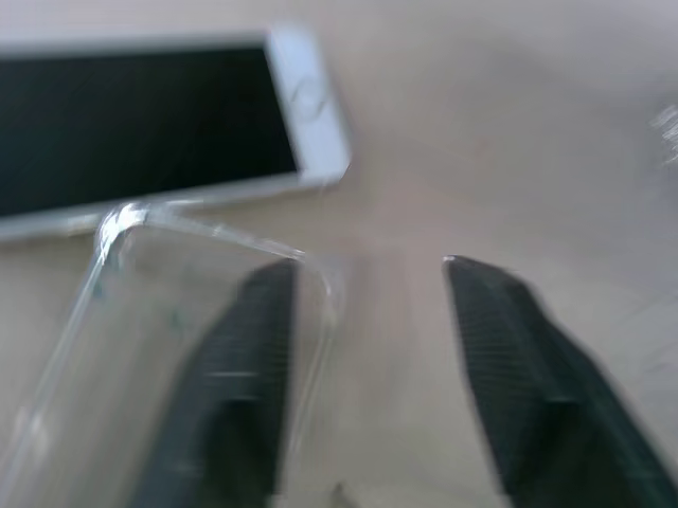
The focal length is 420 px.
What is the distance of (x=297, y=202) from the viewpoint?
0.135m

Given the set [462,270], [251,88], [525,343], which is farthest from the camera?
[251,88]

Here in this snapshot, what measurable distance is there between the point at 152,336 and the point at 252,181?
5.4cm

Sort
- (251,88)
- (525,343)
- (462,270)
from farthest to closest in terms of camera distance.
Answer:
(251,88) → (462,270) → (525,343)

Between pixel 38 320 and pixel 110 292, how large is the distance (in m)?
0.018

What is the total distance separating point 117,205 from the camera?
0.118 m

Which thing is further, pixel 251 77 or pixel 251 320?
pixel 251 77

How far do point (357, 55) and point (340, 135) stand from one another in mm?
42

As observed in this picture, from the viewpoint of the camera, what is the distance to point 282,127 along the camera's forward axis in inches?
5.52

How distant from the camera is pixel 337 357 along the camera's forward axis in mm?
118

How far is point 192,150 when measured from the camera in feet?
0.425

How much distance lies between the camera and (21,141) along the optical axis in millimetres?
119

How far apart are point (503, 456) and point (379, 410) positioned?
0.045 meters

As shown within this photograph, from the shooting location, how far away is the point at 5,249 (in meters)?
0.110

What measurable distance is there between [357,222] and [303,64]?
0.064 meters

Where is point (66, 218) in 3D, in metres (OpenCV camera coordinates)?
(-0.076, -0.010, 0.114)

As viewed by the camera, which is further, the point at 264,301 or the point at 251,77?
the point at 251,77

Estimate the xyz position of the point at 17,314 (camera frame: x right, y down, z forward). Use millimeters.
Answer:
(-83, 15, 106)

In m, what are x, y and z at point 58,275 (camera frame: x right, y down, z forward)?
(-0.076, 0.006, 0.112)

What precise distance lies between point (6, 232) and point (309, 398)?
0.303ft

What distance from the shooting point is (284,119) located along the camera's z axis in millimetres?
142

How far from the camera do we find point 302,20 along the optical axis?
160 millimetres
